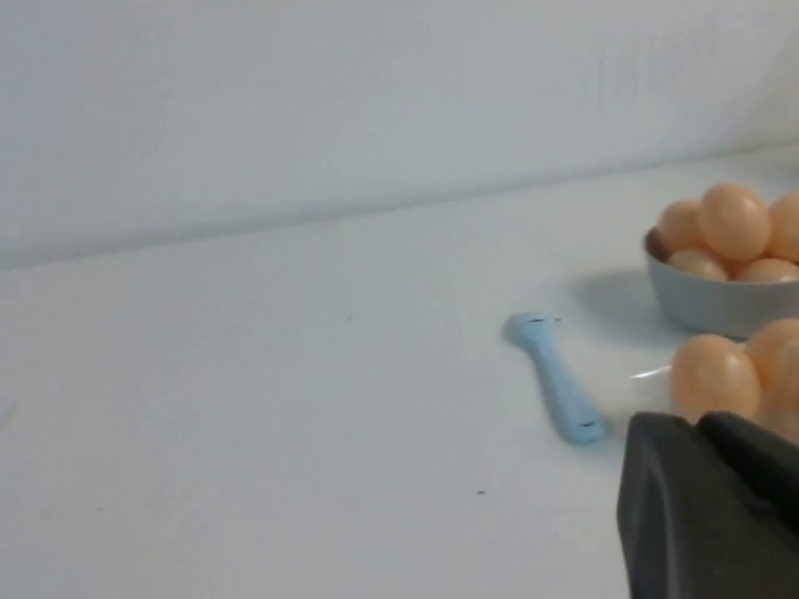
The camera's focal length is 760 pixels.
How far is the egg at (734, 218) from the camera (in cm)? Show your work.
True size ≈ 5.1 cm
Endpoints: (734, 184), (734, 260)
Size in pixels = 260 - 184 = 76 px
Distance = focal length × true size / size in pixels = 760 × 5.1 / 76 = 51.0 cm
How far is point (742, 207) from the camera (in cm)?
50.4
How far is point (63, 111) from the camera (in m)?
0.711
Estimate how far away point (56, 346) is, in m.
0.633
